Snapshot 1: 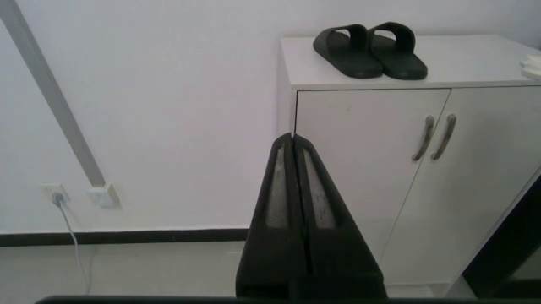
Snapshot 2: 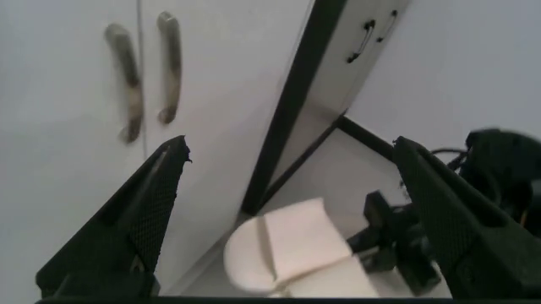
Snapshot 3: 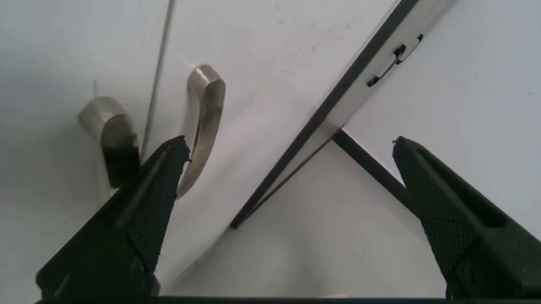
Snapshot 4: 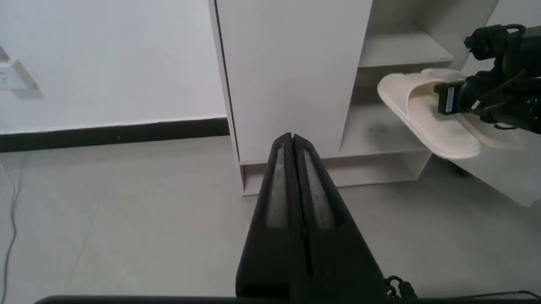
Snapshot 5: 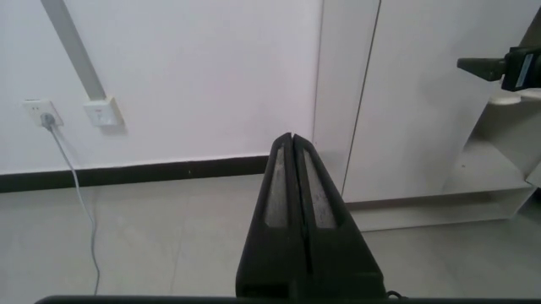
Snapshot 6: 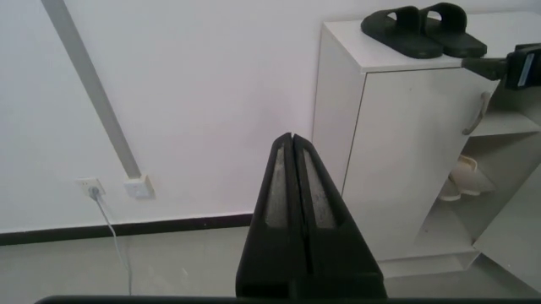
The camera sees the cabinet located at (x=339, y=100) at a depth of 451 millimeters.
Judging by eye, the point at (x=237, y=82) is 581 millimeters from the camera.
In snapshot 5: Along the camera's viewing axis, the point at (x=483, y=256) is 572 millimeters out.
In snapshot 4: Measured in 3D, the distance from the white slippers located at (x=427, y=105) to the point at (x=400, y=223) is 329 millimeters.
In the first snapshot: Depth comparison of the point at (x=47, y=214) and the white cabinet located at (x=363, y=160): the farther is the point at (x=47, y=214).
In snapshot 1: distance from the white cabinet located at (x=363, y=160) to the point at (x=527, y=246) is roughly 467 millimeters
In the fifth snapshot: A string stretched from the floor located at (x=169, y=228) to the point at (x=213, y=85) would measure 331 millimeters.
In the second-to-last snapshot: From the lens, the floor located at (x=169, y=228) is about 618 millimeters away.
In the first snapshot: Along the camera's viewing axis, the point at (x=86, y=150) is 638 millimeters out.
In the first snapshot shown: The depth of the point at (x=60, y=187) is 708 millimeters.
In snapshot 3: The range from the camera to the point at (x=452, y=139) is 933 millimeters.
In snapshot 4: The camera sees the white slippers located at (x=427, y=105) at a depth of 343 millimeters.
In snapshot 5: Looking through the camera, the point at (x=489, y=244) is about 591 millimeters away.
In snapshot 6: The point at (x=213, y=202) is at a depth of 796 millimeters.
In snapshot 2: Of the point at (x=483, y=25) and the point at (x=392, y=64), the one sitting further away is the point at (x=392, y=64).
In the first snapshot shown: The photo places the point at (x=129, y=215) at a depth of 778 millimeters.
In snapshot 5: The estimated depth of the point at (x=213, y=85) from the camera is 576 millimeters.
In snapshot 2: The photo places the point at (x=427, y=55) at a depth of 960 millimeters.
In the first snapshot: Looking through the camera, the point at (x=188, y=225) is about 816 millimeters away.
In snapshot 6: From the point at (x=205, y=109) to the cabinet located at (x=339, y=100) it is 301 millimeters.
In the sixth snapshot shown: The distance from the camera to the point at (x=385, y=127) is 402 millimeters.
